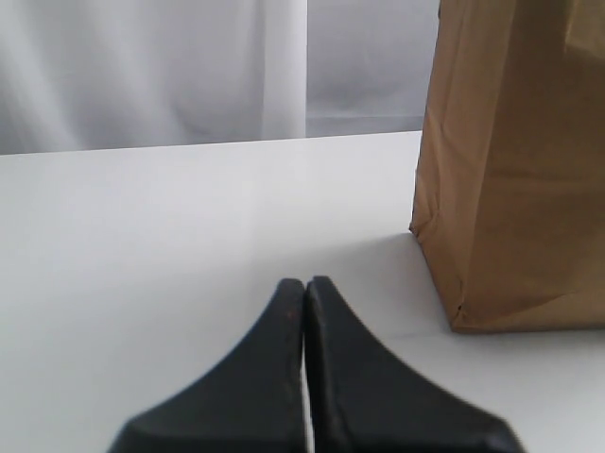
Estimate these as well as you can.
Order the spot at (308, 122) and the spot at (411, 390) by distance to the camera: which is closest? The spot at (411, 390) is in front.
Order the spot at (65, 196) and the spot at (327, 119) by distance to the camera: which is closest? The spot at (65, 196) is in front.
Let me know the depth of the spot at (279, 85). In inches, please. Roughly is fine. Approximately 26 in.
